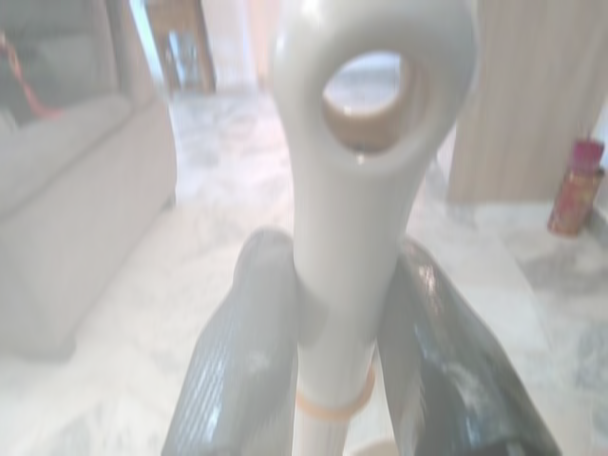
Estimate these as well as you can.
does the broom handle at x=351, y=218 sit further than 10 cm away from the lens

no

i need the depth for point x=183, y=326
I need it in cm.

112

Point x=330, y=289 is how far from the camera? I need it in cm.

7

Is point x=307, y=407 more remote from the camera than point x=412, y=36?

yes

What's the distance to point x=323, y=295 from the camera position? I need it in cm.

8

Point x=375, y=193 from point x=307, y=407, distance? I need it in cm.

7

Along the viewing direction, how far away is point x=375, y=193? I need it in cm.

6

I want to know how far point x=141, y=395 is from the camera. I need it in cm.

95

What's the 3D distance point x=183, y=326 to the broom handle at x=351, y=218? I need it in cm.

116

